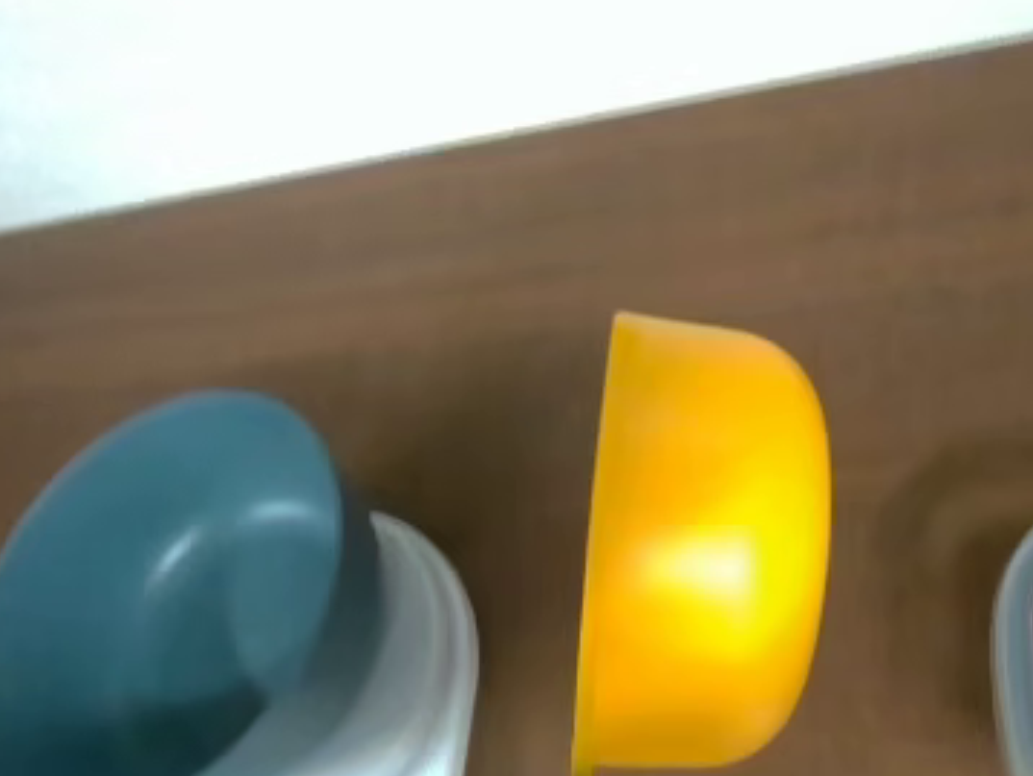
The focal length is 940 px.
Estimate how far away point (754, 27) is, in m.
0.478
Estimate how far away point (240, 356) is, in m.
0.542
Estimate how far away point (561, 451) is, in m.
0.439
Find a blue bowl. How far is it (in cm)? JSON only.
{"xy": [180, 604], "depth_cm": 41.6}
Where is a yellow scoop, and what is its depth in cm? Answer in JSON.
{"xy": [711, 465], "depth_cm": 10.3}
